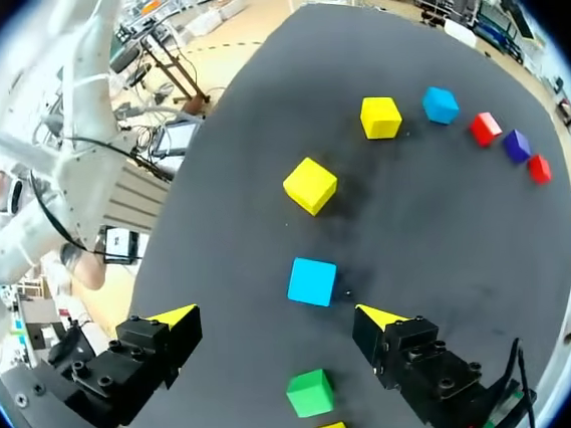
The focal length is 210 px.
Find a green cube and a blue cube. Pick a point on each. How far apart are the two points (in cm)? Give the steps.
Green cube: pixel (310, 394), depth ≈ 12.7 cm
Blue cube: pixel (312, 276), depth ≈ 14.3 cm
Gap in the image plane ≈ 9.3 cm
Depth gap = 14.3 − 12.7 = 1.6 cm
Straight-line distance = √(gap in the image plane² + depth gap²) = √(9.3² + 1.6²) = 9.4 cm
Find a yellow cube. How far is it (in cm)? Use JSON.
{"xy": [381, 120], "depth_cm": 15.2}
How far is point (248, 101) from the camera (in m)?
0.22
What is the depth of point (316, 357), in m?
0.16
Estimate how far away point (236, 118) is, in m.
0.22
